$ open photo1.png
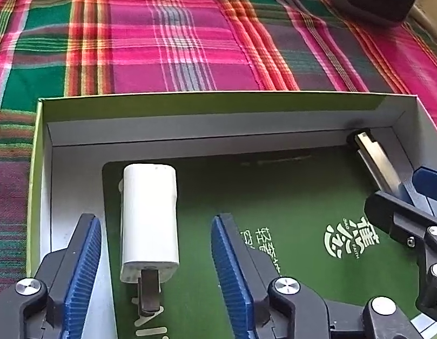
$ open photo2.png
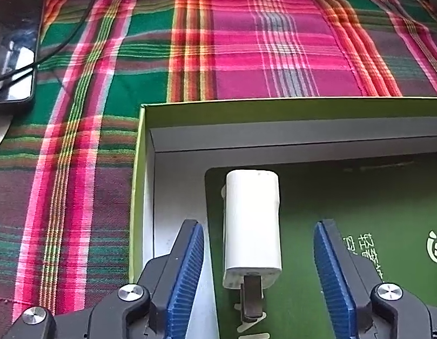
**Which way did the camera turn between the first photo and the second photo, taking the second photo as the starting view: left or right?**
Right.

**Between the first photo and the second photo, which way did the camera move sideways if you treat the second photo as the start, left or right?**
Right.

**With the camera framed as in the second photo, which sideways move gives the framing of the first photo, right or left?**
Right.

